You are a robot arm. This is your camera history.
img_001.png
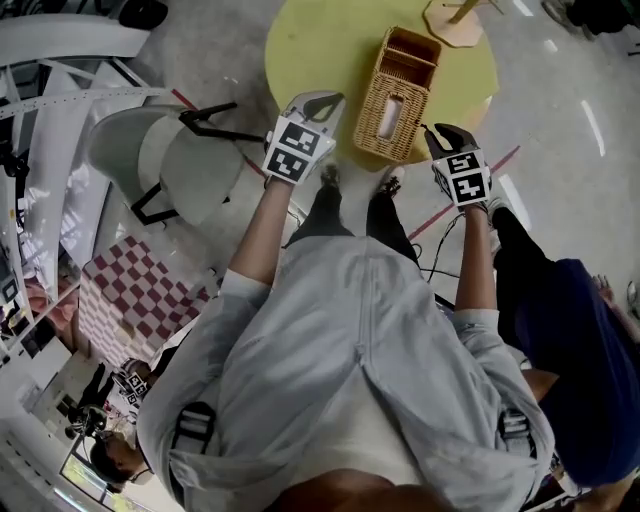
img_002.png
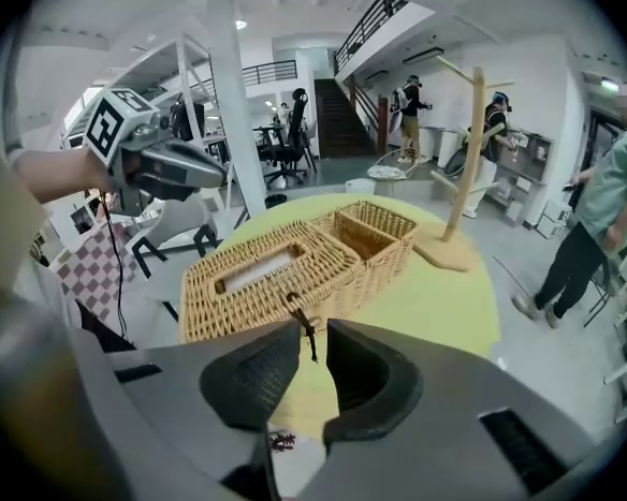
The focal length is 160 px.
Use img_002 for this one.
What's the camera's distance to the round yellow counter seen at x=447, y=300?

Roughly 0.21 m

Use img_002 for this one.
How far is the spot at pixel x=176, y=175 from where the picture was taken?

Roughly 0.15 m

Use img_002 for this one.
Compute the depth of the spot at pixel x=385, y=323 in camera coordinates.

Roughly 0.21 m

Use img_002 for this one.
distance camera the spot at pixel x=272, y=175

Roughly 2.05 m

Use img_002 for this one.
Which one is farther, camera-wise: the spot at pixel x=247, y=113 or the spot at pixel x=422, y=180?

The spot at pixel x=422, y=180

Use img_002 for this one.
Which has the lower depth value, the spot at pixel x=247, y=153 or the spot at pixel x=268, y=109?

The spot at pixel x=247, y=153

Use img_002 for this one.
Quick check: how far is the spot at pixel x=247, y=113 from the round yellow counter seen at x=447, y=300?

Roughly 1.97 m

